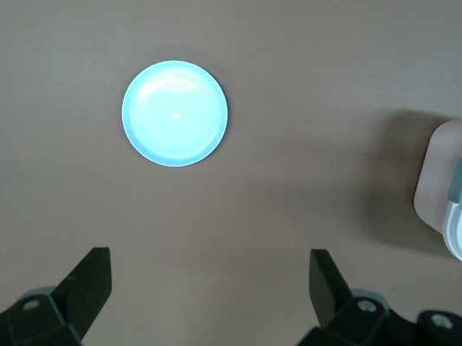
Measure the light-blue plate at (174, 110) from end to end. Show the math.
Real size ≈ 18.5 cm
Opposite edges: (174, 61), (174, 166)
Apparent size = 166 − 61 = 105 px
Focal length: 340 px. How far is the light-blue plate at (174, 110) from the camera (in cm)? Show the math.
Depth = focal length × real size ÷ apparent size = 340 × 18.5 ÷ 105 = 59.9 cm
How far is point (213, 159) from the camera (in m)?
0.620
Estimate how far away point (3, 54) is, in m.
0.599
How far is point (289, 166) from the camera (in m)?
0.622
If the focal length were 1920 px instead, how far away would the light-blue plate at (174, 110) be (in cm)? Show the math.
Depth = focal length × real size ÷ apparent size = 1920 × 18.5 ÷ 105 = 338.3 cm
